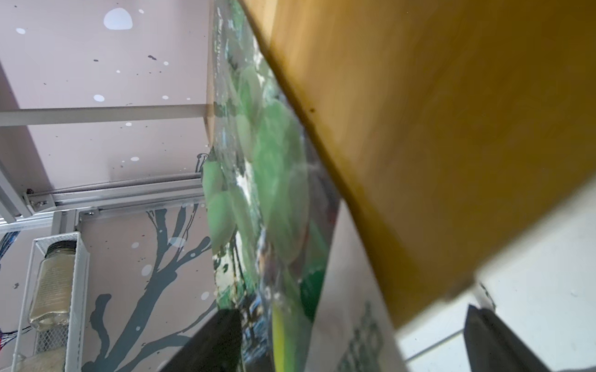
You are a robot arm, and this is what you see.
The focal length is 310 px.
[INFO] true distance point 569,365 to point 176,39: 21.2 inches
[INFO] point 160,171 depth: 27.2 inches
[INFO] point 176,39 distance to camera: 18.5 inches
[INFO] point 569,365 observed depth: 6.5 inches
